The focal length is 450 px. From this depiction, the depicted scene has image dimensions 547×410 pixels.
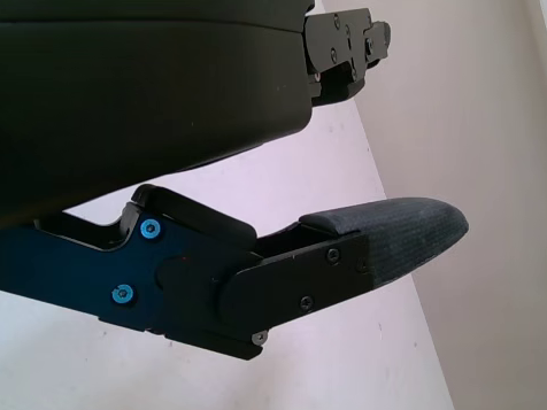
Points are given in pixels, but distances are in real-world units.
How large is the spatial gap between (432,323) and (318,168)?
38.9 centimetres

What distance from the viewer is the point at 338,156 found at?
1.860ft

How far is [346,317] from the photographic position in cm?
46.2

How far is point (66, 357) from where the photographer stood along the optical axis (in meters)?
0.204

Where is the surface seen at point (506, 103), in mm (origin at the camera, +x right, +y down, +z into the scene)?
(312, -135, 608)

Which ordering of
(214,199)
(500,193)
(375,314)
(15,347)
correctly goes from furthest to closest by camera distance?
(500,193) → (375,314) → (214,199) → (15,347)

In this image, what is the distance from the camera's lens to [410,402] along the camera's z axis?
56.4cm

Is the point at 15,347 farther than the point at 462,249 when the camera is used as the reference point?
No

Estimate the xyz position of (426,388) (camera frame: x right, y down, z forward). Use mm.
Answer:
(220, 263, 630)

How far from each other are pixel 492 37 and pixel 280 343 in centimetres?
49.3

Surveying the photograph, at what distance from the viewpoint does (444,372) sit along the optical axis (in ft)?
2.429

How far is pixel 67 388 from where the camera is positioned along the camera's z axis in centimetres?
20.0

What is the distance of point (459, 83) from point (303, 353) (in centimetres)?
44.3

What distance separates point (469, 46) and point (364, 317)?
15.15 inches

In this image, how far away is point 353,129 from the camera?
64.0 centimetres

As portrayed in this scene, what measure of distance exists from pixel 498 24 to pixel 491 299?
1.295 feet

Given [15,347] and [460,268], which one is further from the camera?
[460,268]

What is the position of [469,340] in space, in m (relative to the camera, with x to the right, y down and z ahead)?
(0.319, 0.221, 0.720)

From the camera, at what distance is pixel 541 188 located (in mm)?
622

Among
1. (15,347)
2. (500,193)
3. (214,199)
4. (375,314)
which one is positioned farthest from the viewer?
(500,193)

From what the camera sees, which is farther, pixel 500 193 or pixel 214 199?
pixel 500 193

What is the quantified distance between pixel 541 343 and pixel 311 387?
49.6cm

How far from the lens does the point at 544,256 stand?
64.6 centimetres
